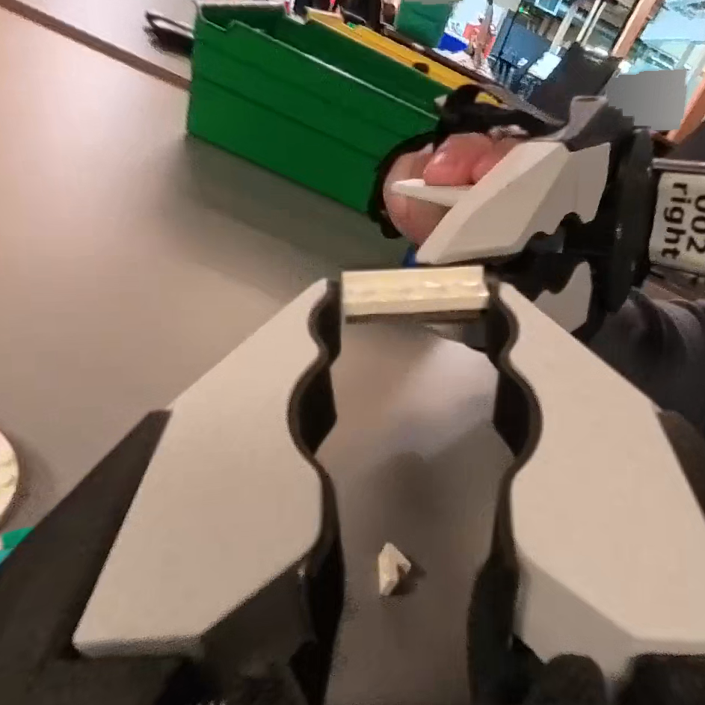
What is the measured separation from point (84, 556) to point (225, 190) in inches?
16.33

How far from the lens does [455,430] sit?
306 millimetres

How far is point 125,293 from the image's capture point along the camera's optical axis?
30.4 centimetres

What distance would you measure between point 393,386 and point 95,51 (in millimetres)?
535

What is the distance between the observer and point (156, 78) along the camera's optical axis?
0.646 metres

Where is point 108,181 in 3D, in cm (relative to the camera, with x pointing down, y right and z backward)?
(-10.8, -14.8, -40.1)

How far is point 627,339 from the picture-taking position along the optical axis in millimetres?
362

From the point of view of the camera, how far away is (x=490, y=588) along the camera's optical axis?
0.224 metres

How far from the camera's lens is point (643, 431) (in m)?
0.086

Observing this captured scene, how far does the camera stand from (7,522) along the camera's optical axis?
18.7cm

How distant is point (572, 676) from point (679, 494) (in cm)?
3.1

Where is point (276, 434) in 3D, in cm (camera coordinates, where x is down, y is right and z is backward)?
(1.2, -1.0, -9.1)

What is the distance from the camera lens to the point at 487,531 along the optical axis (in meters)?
0.251

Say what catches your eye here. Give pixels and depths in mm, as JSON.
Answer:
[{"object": "green bin", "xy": [294, 114], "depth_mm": 500}, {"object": "grey table", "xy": [15, 214], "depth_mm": 329}, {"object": "round white plate", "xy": [4, 466], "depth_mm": 190}, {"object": "flat white brick", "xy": [413, 293], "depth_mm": 135}]
